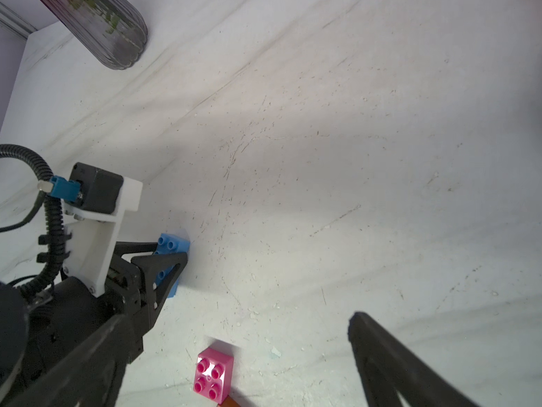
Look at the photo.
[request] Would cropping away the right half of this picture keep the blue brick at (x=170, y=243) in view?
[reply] yes
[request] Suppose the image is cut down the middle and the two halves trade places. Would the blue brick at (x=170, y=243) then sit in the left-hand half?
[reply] no
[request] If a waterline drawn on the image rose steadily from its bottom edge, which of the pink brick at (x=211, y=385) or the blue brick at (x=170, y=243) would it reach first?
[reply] the pink brick
